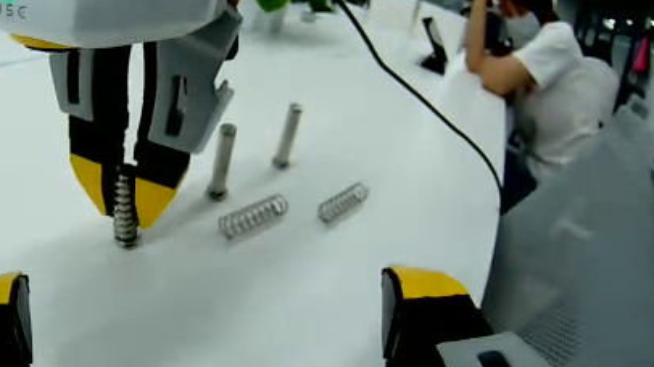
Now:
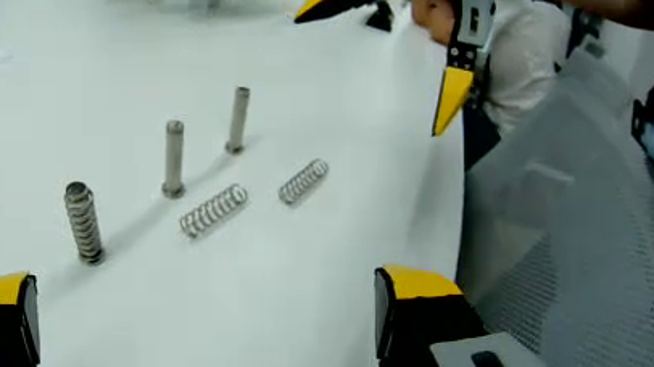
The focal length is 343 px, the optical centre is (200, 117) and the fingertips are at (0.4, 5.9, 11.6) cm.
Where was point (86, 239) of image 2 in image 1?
[124, 221]
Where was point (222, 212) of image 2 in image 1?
[261, 220]
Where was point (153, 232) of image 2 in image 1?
[192, 229]
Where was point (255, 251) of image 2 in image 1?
[288, 260]
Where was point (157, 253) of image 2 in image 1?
[193, 249]
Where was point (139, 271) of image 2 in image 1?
[174, 264]
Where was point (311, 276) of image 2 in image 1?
[339, 290]
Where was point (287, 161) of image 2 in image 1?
[330, 182]
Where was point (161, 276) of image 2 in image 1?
[194, 270]
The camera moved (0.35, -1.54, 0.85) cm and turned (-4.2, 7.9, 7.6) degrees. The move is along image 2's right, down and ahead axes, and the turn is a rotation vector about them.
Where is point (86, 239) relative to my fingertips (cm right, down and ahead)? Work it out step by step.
In image 1: (124, 221)
Lens distortion: too large to triangulate
Estimated depth ~ 17.9 cm
Right of the camera ~ -6.5 cm
Down from the camera ~ 6.9 cm
From the fingertips = (right, down, depth) - fingertips = (-6.5, 6.9, 17.9) - (0.4, 5.9, 11.6) = (-6.9, 1.0, 6.3) cm
Would the fingertips close on that exact spot? no
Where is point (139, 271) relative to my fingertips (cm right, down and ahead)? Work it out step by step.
In image 1: (174, 264)
Lens distortion: too large to triangulate
Estimated depth ~ 19.2 cm
Right of the camera ~ -3.8 cm
Down from the camera ~ 9.4 cm
From the fingertips = (right, down, depth) - fingertips = (-3.8, 9.4, 19.2) - (0.4, 5.9, 11.6) = (-4.2, 3.5, 7.6) cm
Would the fingertips close on that exact spot? no
